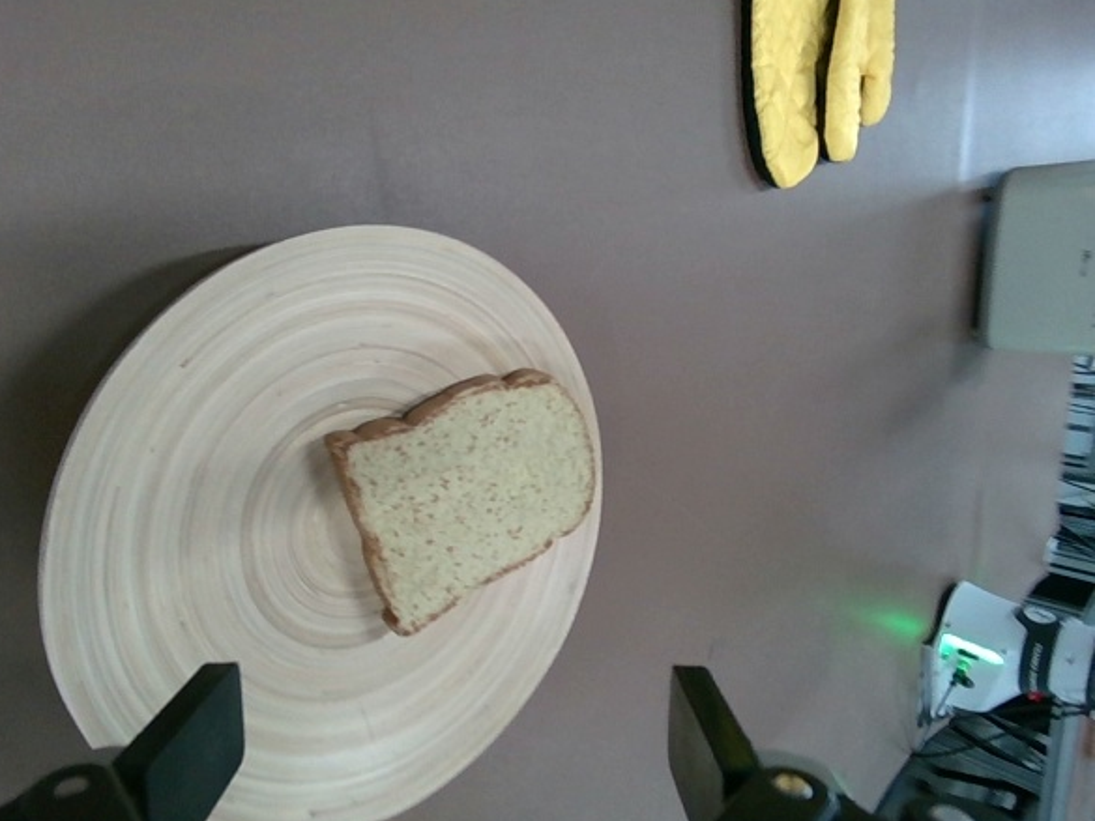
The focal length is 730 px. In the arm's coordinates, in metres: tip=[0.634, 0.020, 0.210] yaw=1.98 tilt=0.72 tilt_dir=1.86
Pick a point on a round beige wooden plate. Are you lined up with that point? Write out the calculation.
Round beige wooden plate: pixel (203, 539)
Where the gripper would land if lowered straight down: (173, 524)
Offset right in the picture ≈ 0.015 m
Offset up in the picture ≈ -0.012 m
Picture right, in the arm's axes = (cos(yaw), sin(yaw)) = (cos(1.98), sin(1.98)) = (-0.398, 0.917)
Picture up, in the arm's axes = (-sin(yaw), cos(yaw)) = (-0.917, -0.398)
Move = offset right × picture right + offset up × picture up = 0.015 × (-0.398, 0.917) + (-0.012) × (-0.917, -0.398) = (0.005, 0.019) m
New position = tip + move = (0.634, 0.020) + (0.005, 0.019) = (0.639, 0.039) m
Length of the move = √(0.005² + 0.019²) = 0.01965 m
Lined up (within 0.02 m)? 0.01965 < 0.02, so yes
